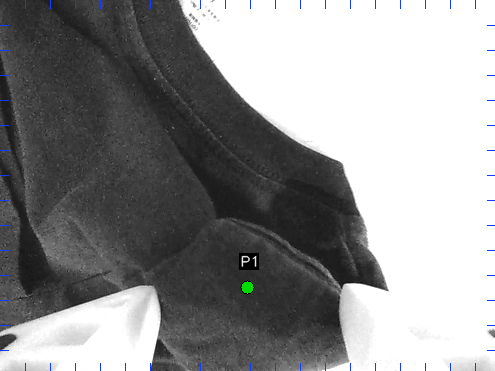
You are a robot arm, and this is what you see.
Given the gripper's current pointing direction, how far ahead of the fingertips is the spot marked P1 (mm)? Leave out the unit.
6
